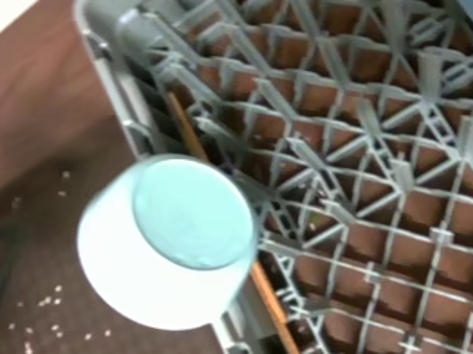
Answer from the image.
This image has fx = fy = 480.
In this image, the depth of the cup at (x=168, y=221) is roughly 0.292 meters.
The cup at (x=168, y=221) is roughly 0.106 meters across.
